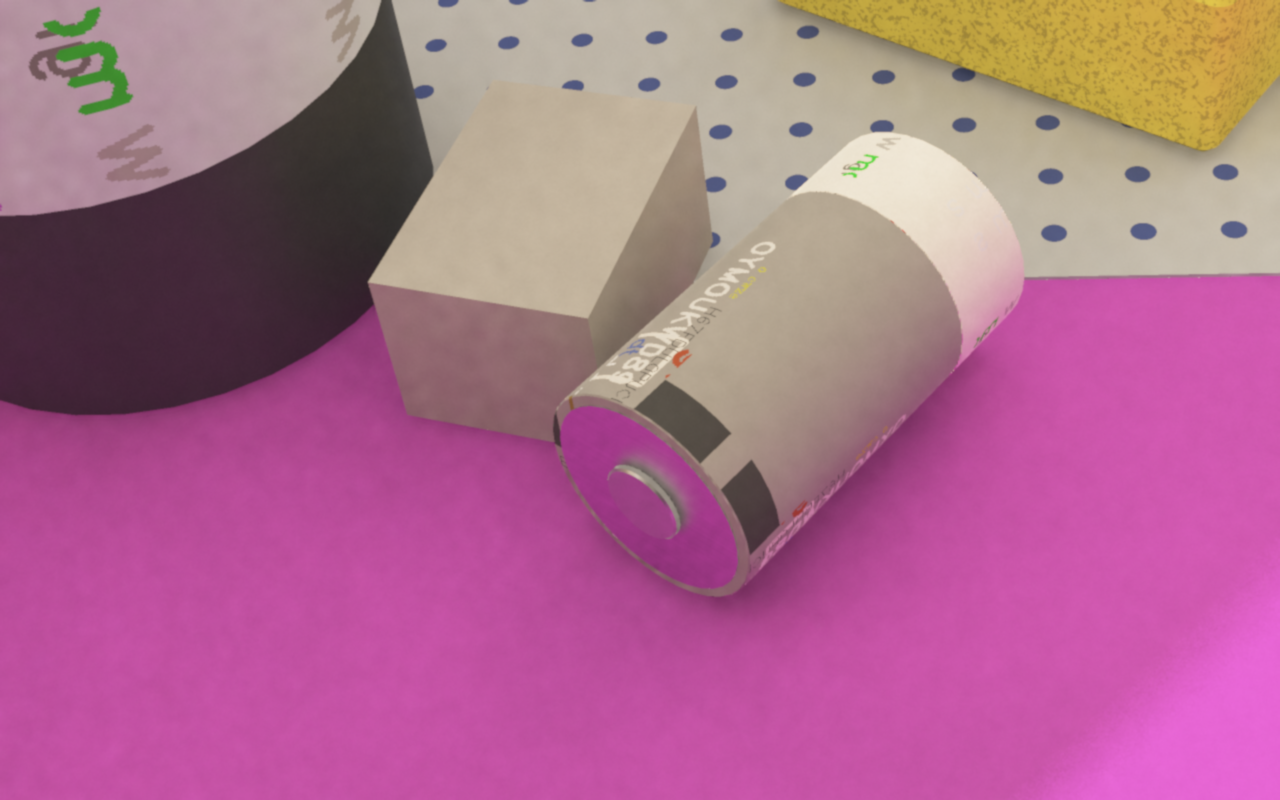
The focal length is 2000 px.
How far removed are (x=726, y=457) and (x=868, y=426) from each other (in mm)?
24

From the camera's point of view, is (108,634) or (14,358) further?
(14,358)

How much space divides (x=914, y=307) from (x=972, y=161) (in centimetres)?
6.6

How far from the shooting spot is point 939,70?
1.097 feet

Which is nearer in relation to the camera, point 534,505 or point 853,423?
point 853,423

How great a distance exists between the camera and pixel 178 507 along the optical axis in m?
0.287

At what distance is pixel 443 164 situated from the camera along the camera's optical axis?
0.290 meters

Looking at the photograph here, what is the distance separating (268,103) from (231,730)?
8.5 cm

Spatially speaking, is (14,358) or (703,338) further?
(14,358)

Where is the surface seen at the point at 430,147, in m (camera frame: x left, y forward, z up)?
(0.035, 0.336, 0.042)

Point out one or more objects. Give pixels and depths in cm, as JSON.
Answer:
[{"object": "block", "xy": [540, 252], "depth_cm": 27.4}]

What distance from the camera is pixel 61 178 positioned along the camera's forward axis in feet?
0.879

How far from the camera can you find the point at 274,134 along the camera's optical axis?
0.279 meters

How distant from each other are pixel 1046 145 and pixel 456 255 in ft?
0.332

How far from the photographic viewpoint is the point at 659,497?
0.250 m

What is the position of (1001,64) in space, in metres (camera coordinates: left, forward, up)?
(-0.059, 0.325, 0.054)

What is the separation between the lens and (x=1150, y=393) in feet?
0.920

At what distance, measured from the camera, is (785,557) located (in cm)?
26.8
